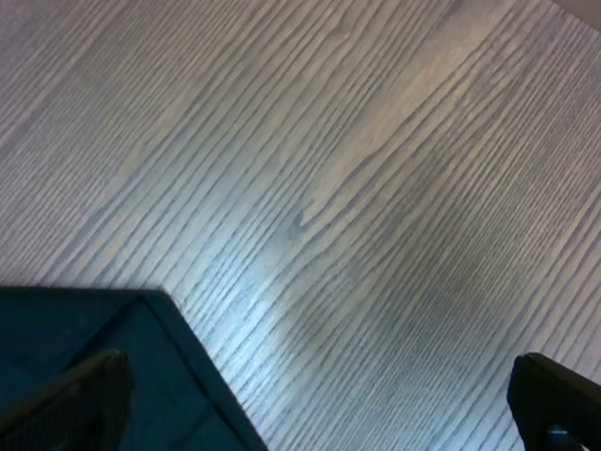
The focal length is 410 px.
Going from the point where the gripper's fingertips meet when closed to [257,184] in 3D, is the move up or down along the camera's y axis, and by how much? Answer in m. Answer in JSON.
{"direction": "up", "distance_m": 0.064}

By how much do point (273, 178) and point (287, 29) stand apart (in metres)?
0.12

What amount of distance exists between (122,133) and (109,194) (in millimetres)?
46

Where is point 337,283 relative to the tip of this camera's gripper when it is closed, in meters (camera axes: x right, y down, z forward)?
(0.022, 0.006, 0.189)

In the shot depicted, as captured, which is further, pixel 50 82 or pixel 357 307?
pixel 50 82

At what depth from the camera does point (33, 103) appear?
0.31 metres

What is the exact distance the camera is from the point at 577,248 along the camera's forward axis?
28.1cm

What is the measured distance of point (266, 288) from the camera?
28.5 cm

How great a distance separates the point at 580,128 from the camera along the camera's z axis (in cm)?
29.1

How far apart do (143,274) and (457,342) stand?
0.22 metres

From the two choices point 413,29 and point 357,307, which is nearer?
point 357,307

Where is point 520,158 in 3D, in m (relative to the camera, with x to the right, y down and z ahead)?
(0.162, -0.049, 0.290)

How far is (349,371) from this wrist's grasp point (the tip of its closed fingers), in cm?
19.5

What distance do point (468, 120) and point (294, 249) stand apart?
0.16 metres

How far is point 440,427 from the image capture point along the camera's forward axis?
27.0cm

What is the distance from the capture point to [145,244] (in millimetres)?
292

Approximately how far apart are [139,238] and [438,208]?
21.4 cm

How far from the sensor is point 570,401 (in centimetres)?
7.0

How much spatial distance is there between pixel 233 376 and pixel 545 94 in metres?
0.31

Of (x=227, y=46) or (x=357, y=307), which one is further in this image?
(x=227, y=46)

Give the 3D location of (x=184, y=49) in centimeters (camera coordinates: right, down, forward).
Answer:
(-8.7, -13.3, 30.9)

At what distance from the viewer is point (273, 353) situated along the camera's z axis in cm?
28.0

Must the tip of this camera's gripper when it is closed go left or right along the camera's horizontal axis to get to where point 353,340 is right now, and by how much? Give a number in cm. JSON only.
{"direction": "right", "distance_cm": 3.2}

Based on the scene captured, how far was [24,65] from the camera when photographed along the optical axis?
0.31 meters

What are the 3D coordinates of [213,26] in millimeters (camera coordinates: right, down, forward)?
(-66, -151, 311)
